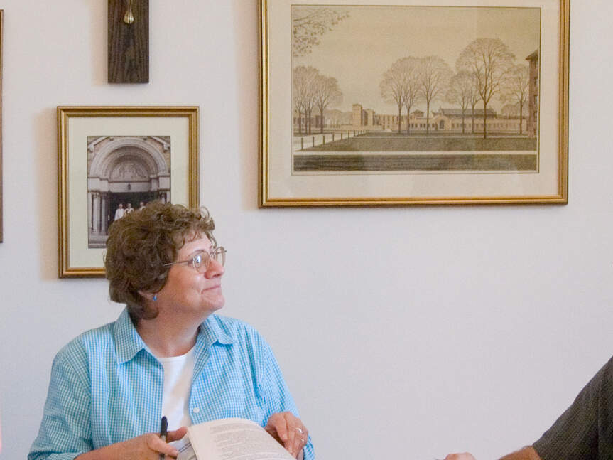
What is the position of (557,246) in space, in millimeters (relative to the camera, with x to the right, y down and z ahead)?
(855, 59, 3802)

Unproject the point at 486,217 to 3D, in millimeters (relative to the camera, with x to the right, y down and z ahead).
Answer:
(607, -39, 3747)

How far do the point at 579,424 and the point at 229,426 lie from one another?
77cm

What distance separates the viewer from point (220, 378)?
2.74 meters

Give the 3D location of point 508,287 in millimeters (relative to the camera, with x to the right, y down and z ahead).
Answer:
(687, 200, 3774)

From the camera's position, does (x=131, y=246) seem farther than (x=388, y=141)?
No

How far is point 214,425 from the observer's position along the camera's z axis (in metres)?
2.31

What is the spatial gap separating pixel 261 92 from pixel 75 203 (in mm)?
708

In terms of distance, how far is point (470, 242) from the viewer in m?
3.74

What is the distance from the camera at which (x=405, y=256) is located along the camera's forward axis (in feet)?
12.1

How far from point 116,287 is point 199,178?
2.73ft

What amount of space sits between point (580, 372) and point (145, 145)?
5.60ft

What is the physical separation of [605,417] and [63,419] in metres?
1.26

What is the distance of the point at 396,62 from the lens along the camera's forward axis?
145 inches

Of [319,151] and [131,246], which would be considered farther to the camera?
[319,151]

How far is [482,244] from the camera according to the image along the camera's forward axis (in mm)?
3748

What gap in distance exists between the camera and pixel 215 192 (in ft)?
11.6

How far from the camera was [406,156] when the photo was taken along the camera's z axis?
368 centimetres

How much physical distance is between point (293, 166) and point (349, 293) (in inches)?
18.6

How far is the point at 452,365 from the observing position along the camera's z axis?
3.75m

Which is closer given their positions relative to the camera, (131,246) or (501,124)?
(131,246)
